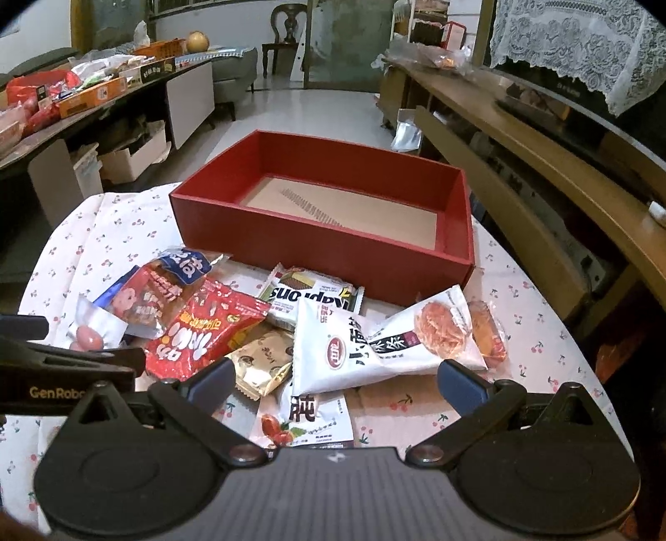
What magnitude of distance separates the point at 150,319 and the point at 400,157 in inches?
12.76

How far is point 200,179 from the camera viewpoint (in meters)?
0.290

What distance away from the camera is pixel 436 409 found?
211mm

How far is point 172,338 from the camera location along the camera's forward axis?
0.709ft

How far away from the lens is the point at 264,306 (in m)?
0.234

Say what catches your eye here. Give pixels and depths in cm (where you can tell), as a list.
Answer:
- long wooden bench [553,161]: 29.2 cm
- wafer pack [312,294]
- gold packet [260,362]: 20.7 cm
- red candy bag [208,329]: 21.7 cm
- white cracker bag [375,341]: 21.3 cm
- empty red box [316,241]: 24.9 cm

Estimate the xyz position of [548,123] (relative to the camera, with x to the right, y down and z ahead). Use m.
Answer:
(0.433, -0.344, 0.450)

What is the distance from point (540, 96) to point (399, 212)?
2.173 feet

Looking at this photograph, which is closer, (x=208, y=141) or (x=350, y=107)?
(x=208, y=141)

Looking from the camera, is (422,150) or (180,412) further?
(422,150)

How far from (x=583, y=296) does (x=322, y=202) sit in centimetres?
32.3

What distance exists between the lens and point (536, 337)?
0.260 metres

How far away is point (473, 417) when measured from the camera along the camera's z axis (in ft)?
0.222

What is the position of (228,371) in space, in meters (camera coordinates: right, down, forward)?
(-0.043, 0.032, 0.115)

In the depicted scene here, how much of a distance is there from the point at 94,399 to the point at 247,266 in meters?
0.240

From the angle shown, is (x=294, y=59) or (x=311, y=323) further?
(x=294, y=59)

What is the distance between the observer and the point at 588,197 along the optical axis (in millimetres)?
229

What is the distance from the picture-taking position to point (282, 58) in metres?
2.500
